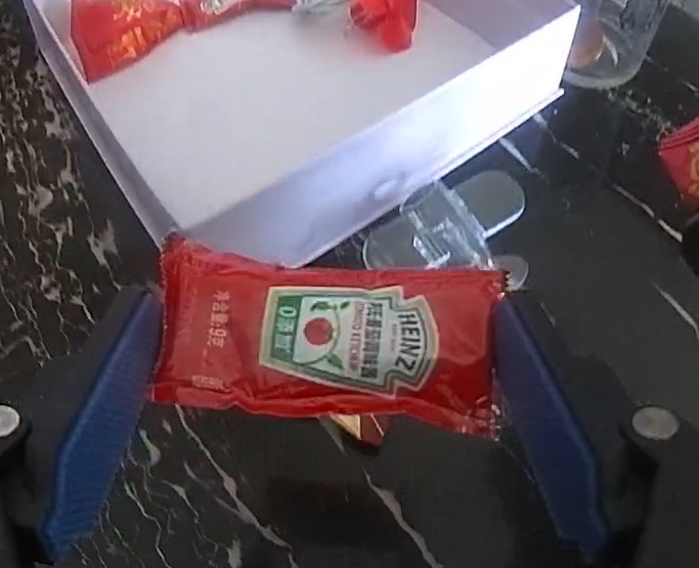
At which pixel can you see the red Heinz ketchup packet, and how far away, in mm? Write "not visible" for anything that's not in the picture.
(329, 339), 122 millimetres
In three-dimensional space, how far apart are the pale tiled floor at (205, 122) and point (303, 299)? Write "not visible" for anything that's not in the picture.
not visible
